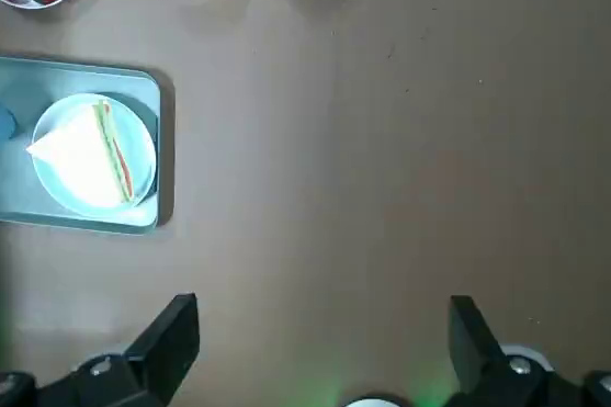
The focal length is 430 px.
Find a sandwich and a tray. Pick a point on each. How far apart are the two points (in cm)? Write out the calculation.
Sandwich: at (81, 150), depth ~ 58.1 cm
Tray: at (31, 85), depth ~ 62.4 cm
Gap across the image ~ 14.2 cm
Depth gap = 62.4 - 58.1 = 4.3 cm
Total distance = sqrt(gap across the image**2 + depth gap**2) = sqrt(14.2**2 + 4.3**2) = 14.8 cm
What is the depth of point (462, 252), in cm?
64.8
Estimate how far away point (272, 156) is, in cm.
63.3
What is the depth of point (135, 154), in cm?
61.9
